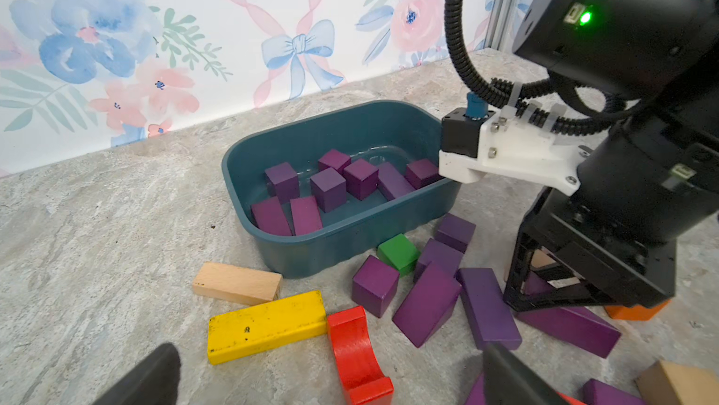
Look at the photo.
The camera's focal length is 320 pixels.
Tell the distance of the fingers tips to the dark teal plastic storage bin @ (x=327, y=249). 16.9 centimeters
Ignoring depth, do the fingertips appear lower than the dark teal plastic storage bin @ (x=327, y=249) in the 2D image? yes
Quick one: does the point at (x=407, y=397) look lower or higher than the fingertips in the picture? lower
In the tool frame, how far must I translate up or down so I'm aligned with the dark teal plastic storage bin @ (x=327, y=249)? 8.4 centimeters down
